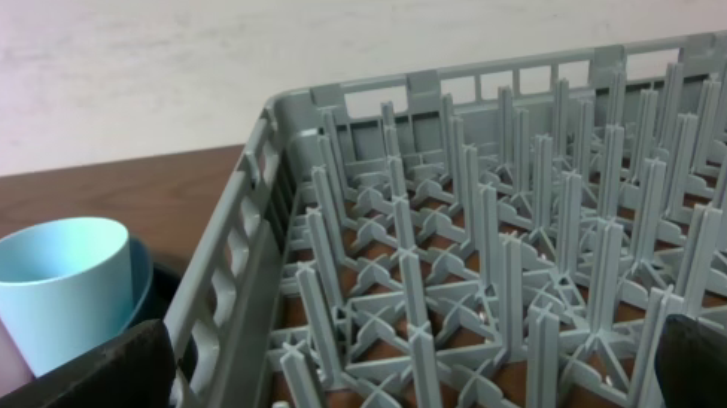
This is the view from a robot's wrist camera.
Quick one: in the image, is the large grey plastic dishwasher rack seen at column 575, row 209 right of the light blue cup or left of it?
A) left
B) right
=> B
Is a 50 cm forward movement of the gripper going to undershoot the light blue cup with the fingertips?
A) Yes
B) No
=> B
